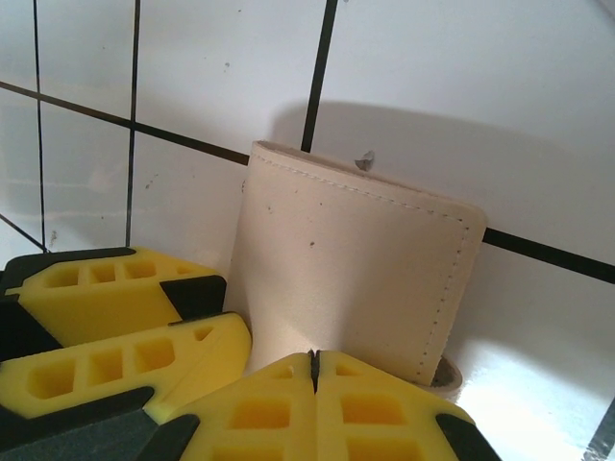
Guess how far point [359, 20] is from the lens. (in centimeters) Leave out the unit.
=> 10.8
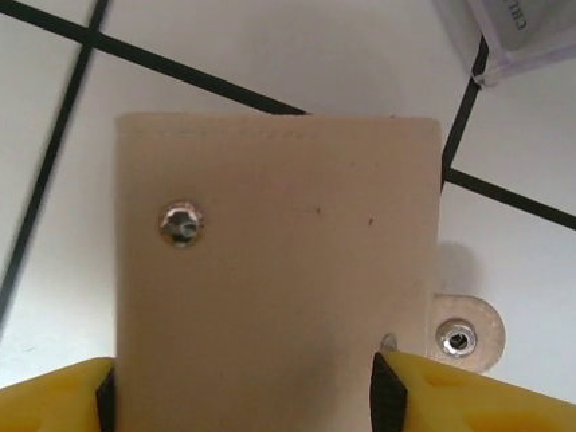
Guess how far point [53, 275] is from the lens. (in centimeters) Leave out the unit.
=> 12.7
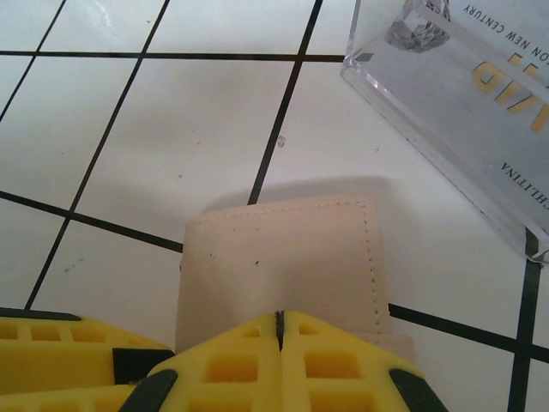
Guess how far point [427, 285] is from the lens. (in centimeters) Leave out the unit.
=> 11.2
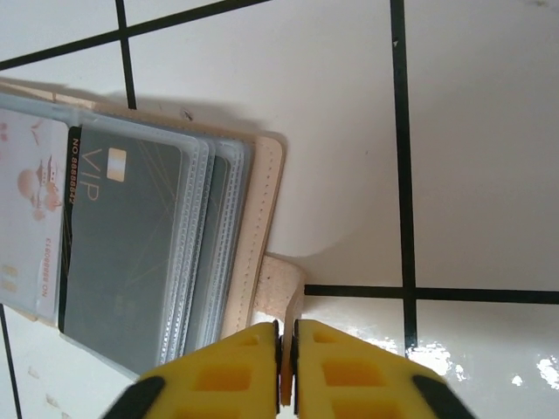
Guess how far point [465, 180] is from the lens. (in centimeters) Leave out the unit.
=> 10.1
